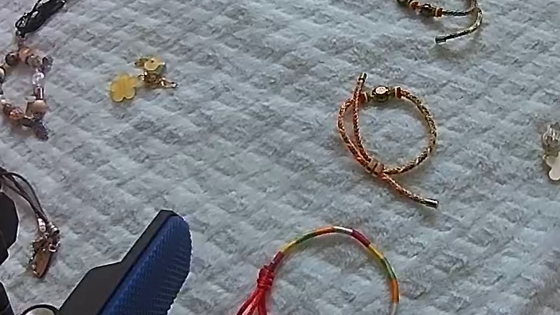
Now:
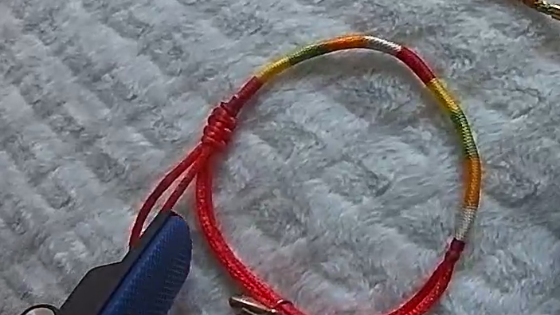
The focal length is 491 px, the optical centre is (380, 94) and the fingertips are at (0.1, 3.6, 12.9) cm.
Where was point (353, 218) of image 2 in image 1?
[340, 314]
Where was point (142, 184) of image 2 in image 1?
[222, 312]
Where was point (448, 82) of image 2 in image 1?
[377, 245]
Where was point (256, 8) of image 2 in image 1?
[271, 213]
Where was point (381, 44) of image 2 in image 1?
[342, 229]
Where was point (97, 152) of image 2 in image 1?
[189, 298]
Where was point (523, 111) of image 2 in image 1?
[415, 254]
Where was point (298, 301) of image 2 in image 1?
out of view
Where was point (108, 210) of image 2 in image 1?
out of view
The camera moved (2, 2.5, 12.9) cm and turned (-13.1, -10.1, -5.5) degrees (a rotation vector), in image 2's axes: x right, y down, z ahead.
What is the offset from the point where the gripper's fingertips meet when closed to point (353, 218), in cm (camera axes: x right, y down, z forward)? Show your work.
Same point in image 1: (340, 314)
Lens distortion: too large to triangulate
Estimated depth ~ 11.4 cm
Right of the camera = (x - centre x) * depth / focal length = (353 - 380) * 11.4 / 491 = -0.6 cm
Down from the camera = (y - centre y) * depth / focal length = (218 - 94) * 11.4 / 491 = 2.9 cm
Offset = (right, down, depth) - fingertips = (-0.6, 2.9, 11.4) - (0.1, 3.6, 12.9) = (-0.7, -0.7, -1.5) cm
Between the fingers? maybe
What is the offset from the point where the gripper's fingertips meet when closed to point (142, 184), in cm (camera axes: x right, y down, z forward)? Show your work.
Same point in image 1: (222, 312)
Lens distortion: significant, but it mostly cancels in the depth
Corrected for the turn = (222, 312) rotated by (13.1, 10.1, 5.5) degrees = (308, 172)
Parallax in x = 308 - 142 = 166 px
Pixels from centre = 308 - 380 = -72 px
Depth = (focal length * move right - pixels from centre * move ahead) / parallax = (491 * 2 - (-72) * 12.9) / 166 = (982 - (-928.8)) / 166 = 1910.8 / 166 = 11.5 cm
Right of the camera ~ -6.2 cm
Down from the camera ~ 2.3 cm
Offset = (right, down, depth) - fingertips = (-6.2, 2.3, 11.5) - (0.1, 3.6, 12.9) = (-6.3, -1.3, -1.4) cm
Between the fingers? no
